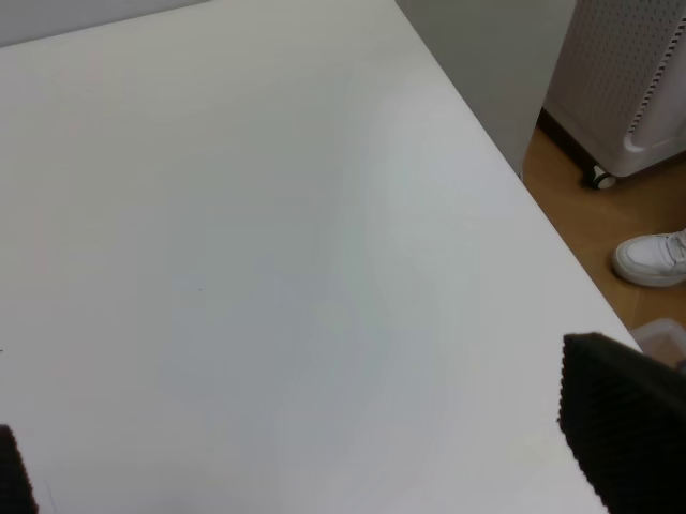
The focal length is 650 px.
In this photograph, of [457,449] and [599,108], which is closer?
[457,449]

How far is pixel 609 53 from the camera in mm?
1139

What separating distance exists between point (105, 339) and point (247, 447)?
10.9 cm

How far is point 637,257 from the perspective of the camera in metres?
1.167

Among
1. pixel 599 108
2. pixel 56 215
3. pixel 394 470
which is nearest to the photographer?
pixel 394 470

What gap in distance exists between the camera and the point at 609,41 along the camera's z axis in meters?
1.126

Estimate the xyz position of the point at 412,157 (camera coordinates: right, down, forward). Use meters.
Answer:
(0.047, -0.071, 0.463)

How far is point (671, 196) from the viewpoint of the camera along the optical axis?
1.335 meters

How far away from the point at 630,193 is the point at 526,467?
1.163 m

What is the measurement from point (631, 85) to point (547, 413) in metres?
0.941

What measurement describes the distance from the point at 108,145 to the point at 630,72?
3.048ft

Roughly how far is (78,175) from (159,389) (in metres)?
0.189

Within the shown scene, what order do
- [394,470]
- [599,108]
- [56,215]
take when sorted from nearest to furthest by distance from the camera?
[394,470]
[56,215]
[599,108]

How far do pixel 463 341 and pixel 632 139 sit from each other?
38.23 inches

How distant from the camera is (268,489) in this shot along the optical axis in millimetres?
316

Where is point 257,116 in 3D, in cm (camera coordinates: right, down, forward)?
(-6.6, -10.7, 49.5)

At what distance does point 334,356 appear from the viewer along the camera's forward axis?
0.363 m

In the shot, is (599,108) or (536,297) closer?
(536,297)

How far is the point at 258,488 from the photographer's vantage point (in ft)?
1.037

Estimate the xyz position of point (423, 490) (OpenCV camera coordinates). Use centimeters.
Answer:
(3.8, 11.2, 31.4)

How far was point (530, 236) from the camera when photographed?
0.413m

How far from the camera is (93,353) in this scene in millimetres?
368

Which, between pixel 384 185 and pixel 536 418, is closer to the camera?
pixel 536 418
